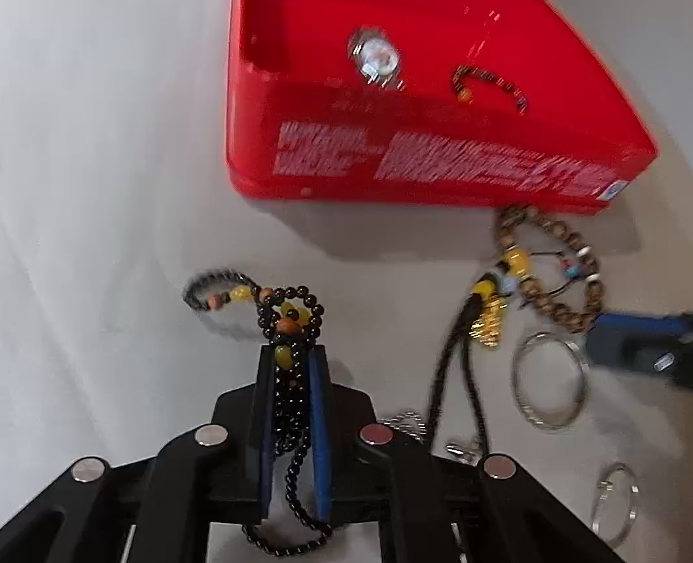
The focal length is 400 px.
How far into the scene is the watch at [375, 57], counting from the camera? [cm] Somewhere near 21.2 cm.
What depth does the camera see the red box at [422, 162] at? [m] The depth is 0.163 m.
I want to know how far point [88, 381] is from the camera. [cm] It's 12.0 cm away.
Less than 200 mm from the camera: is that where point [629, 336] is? yes
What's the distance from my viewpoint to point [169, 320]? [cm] Maybe 13.9 cm.
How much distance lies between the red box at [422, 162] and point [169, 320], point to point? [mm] Somewhere around 120 mm.
